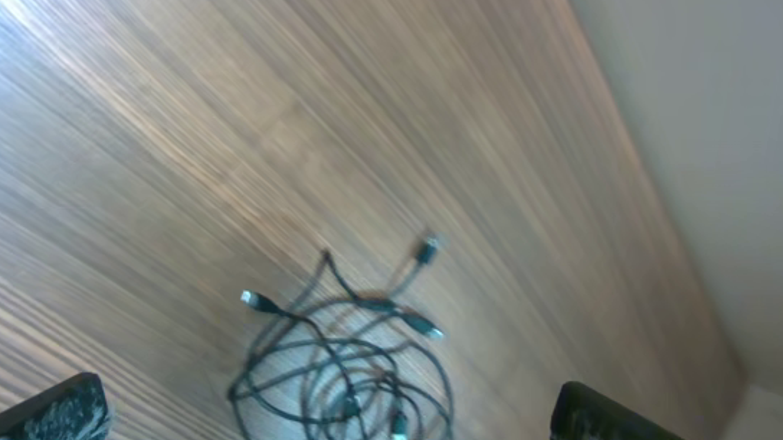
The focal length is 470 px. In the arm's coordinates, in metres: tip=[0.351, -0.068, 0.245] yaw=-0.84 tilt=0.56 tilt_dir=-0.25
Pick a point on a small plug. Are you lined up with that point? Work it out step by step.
Small plug: at (256, 301)
Where the gripper would land: (160, 235)
Offset right in the picture ≈ 0.069 m
Offset up in the picture ≈ -0.056 m
Picture right, in the arm's axes = (cos(yaw), sin(yaw)) = (cos(-0.84), sin(-0.84)) = (0.667, -0.745)
Picture up, in the arm's axes = (-sin(yaw), cos(yaw)) = (0.745, 0.667)
Move = offset right × picture right + offset up × picture up = 0.069 × (0.667, -0.745) + (-0.056) × (0.745, 0.667) = (0.004, -0.089) m
New position = tip + move = (0.351, -0.068) + (0.004, -0.089) = (0.355, -0.157) m
Length of the move = √(0.004² + (-0.089)²) = 0.089 m
Lined up (within 0.02 m)? 0.089 ≥ 0.02, so no
